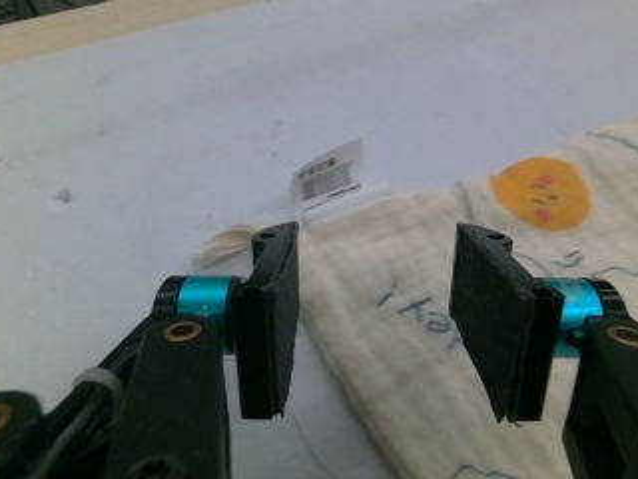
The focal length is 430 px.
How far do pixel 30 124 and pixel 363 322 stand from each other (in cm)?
16.0

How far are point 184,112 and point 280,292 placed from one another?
0.14m

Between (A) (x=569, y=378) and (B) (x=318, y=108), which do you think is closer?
(A) (x=569, y=378)

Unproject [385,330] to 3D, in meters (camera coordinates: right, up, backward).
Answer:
(0.020, -0.028, -0.131)

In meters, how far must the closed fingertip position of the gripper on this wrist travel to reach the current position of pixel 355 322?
0.03

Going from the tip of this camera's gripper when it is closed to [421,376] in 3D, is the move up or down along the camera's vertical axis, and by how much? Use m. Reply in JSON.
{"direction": "down", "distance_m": 0.032}

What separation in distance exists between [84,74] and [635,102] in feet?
0.81

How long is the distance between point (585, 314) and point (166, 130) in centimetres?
16.2

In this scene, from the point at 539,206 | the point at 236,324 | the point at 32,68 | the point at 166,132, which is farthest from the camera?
the point at 32,68

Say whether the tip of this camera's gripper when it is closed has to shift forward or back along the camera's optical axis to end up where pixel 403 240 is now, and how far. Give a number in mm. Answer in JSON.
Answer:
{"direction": "forward", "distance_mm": 35}

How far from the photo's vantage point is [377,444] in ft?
0.37

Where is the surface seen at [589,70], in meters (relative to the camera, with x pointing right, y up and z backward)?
(0.128, 0.080, -0.198)

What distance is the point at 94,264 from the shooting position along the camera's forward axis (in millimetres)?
145

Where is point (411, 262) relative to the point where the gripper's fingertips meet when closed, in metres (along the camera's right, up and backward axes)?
(0.017, 0.000, -0.030)

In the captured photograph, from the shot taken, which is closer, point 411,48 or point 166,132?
point 166,132

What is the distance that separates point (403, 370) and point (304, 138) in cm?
9.9

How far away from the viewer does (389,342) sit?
129 millimetres

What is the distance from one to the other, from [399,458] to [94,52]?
0.22 metres

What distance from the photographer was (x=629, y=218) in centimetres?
15.1

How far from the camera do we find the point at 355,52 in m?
0.21

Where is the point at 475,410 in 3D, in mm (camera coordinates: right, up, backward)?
(43, -47, -118)

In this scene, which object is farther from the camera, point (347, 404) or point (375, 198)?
point (375, 198)

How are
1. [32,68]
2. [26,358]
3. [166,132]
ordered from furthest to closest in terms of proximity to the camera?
[32,68], [166,132], [26,358]

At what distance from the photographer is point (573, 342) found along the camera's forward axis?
2.87 inches

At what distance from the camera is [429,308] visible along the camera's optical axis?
0.13 metres

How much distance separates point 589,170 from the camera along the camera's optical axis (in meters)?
0.16

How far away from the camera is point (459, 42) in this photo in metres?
0.21
